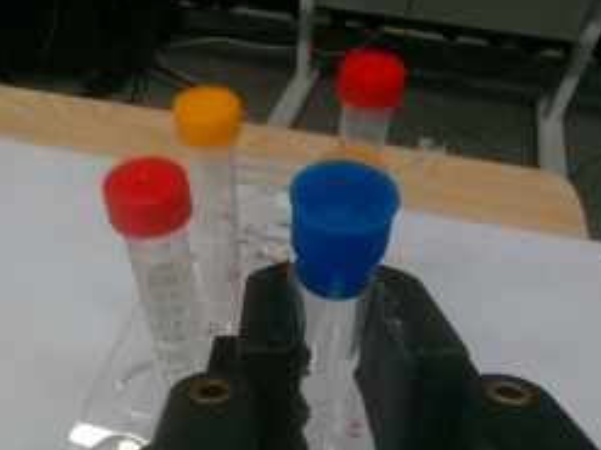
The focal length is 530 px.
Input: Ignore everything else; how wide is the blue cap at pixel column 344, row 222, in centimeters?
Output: 1.2 cm
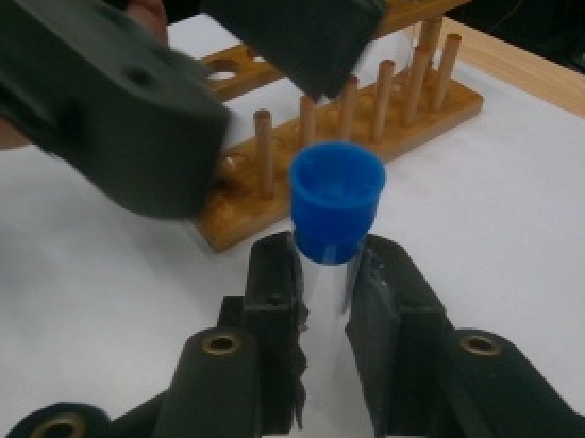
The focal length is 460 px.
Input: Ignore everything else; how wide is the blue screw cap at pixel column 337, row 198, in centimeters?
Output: 1.2 cm
